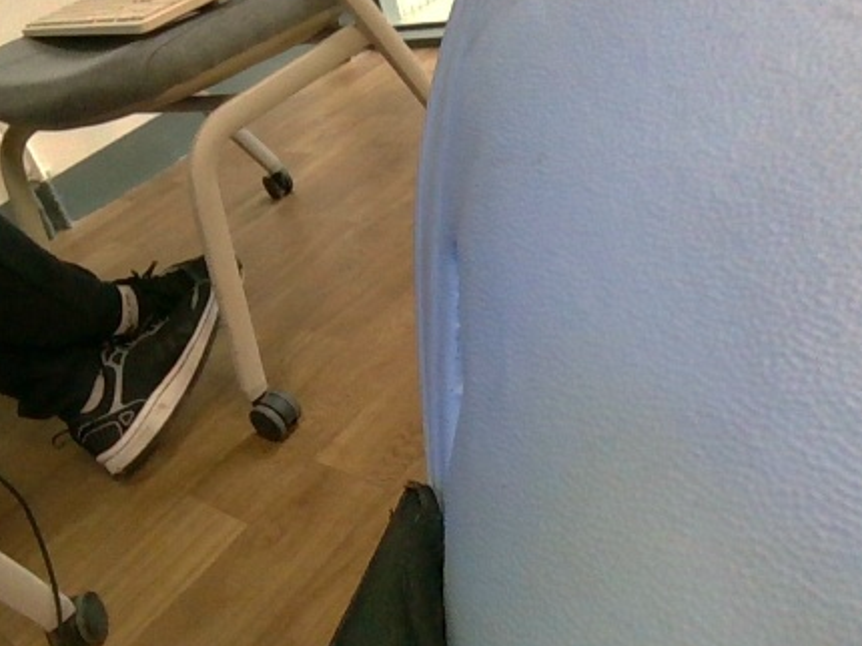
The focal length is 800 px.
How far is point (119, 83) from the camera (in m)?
0.826
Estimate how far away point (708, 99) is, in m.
0.065
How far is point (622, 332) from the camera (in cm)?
6.5
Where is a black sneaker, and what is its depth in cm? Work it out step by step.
Location: (153, 366)
Opposite edges: (111, 343), (184, 392)
Size in the image = √((184 − 111)² + (392 − 343)²) = 88 px
Actual size ≈ 9.9 cm
Depth = focal length × actual size / size in the image = 800 × 9.9 / 88 = 90.0 cm
